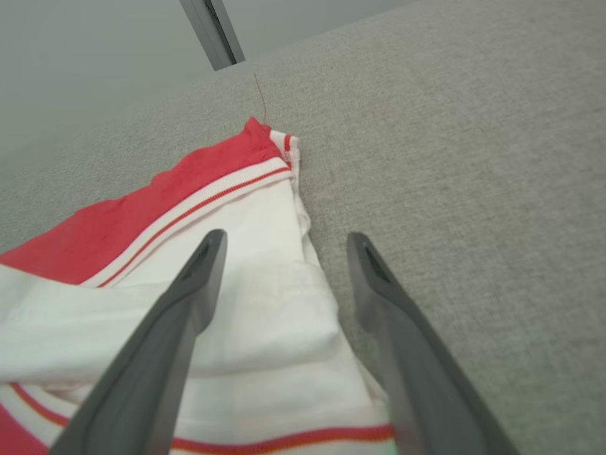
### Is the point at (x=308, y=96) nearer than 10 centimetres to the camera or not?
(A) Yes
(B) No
(B)

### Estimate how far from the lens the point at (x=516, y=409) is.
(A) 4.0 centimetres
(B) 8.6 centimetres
(B)

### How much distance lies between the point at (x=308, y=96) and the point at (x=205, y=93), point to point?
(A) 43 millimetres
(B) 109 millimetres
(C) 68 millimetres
(B)

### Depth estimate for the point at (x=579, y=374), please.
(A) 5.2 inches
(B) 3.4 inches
(B)

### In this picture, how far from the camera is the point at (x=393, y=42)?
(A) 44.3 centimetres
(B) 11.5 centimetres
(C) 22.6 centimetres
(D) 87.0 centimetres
(C)

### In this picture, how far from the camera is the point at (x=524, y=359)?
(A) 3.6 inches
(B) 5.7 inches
(A)

